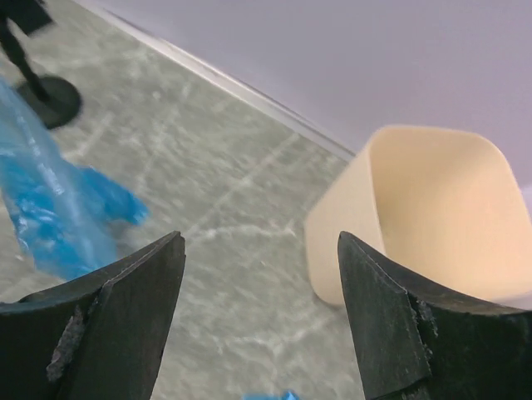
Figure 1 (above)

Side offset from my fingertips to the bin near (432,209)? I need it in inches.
right: 10.0

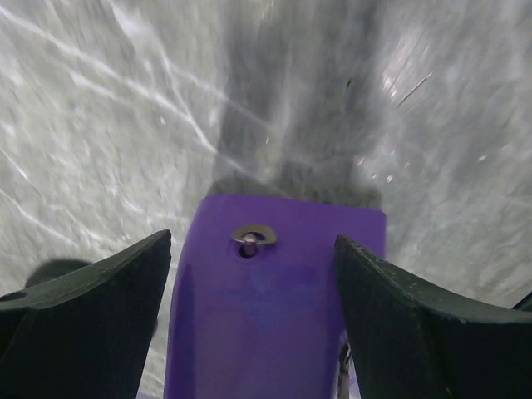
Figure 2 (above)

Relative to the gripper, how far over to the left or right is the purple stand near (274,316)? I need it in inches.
right: 0.4

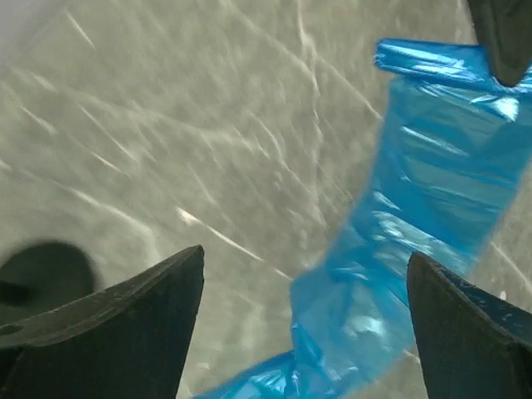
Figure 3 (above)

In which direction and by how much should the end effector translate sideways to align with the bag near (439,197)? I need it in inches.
right: 3.0

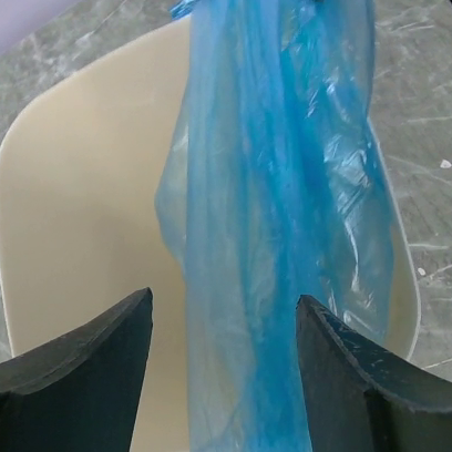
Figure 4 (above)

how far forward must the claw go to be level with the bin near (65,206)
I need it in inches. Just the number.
4.6

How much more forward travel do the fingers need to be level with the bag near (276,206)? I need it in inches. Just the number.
1.9

